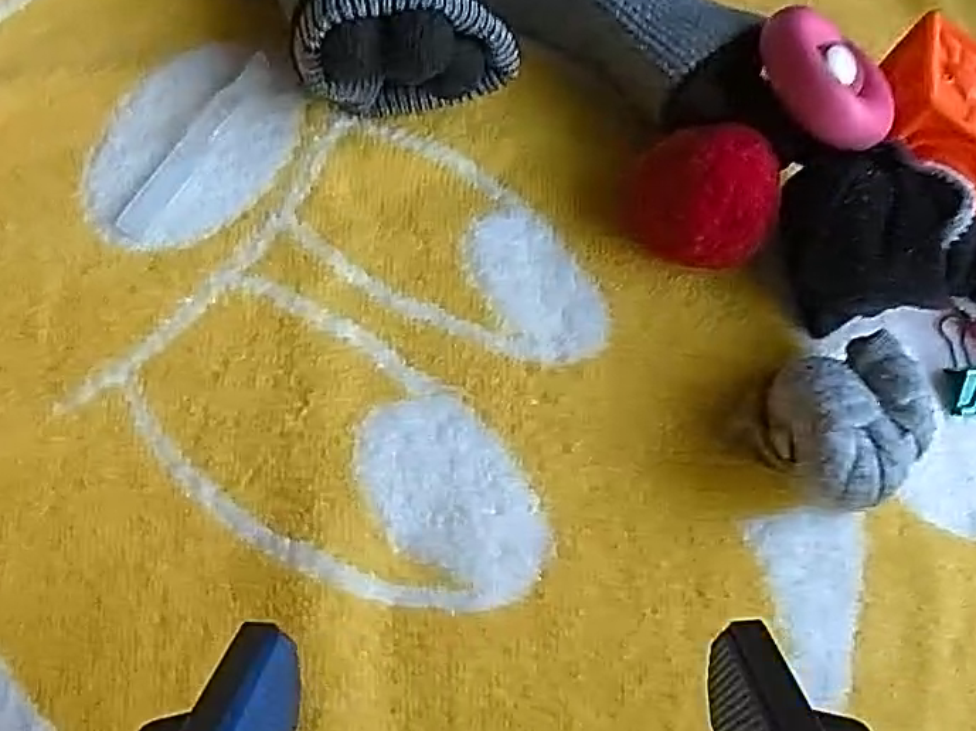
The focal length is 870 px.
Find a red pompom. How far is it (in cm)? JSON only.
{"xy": [697, 196], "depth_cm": 21.4}
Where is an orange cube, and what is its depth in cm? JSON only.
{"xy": [973, 111], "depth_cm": 23.8}
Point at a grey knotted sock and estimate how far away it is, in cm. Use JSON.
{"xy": [853, 415], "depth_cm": 19.8}
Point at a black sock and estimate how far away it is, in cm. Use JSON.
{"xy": [888, 245], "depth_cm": 20.7}
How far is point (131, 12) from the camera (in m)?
0.22
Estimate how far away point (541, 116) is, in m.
0.25
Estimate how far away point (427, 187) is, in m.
0.23
